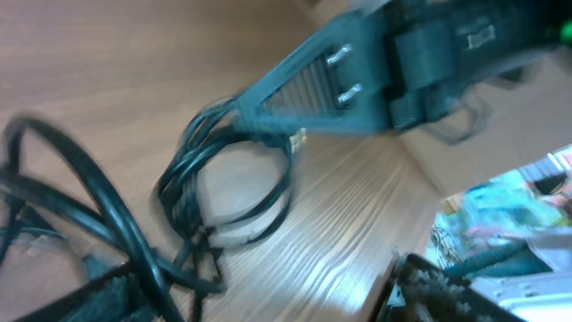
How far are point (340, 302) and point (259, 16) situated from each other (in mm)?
646

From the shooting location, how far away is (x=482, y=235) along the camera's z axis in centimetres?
215.1

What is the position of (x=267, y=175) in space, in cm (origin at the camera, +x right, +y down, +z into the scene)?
(-3.1, 2.3, 48.1)

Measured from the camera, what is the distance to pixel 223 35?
588 mm

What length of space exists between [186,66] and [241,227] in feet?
0.935

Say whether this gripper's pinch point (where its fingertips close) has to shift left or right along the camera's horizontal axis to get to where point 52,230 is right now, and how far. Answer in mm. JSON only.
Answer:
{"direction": "left", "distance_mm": 228}

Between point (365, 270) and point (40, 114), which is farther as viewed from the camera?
point (365, 270)

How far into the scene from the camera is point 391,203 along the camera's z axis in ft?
2.195

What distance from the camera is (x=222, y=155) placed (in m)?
0.446

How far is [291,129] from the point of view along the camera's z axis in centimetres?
15.9

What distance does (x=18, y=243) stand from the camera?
262 mm

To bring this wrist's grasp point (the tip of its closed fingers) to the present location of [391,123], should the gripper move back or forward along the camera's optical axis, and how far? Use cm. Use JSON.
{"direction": "forward", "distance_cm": 5.5}

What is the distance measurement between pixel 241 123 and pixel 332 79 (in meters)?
0.055

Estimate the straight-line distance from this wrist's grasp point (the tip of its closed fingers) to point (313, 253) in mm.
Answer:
386

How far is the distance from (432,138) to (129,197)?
788mm

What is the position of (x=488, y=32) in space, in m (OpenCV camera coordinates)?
(0.111, -0.071, 0.157)

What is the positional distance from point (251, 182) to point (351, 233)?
8.64 inches

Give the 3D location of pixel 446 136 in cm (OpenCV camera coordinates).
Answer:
(44.8, -7.1, 80.8)

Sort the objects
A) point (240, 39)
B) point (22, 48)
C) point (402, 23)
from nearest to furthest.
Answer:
1. point (402, 23)
2. point (22, 48)
3. point (240, 39)

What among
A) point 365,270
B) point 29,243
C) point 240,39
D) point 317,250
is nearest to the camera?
point 29,243

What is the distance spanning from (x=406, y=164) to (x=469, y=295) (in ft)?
2.615

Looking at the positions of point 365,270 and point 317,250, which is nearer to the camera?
point 317,250

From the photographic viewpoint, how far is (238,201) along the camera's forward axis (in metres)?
0.424

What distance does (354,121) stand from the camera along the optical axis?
15.5 cm

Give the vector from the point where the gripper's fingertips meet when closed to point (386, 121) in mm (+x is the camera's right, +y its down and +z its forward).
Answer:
(53, -55, 57)

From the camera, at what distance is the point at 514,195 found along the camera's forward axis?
204.6cm

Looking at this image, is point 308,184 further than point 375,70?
Yes
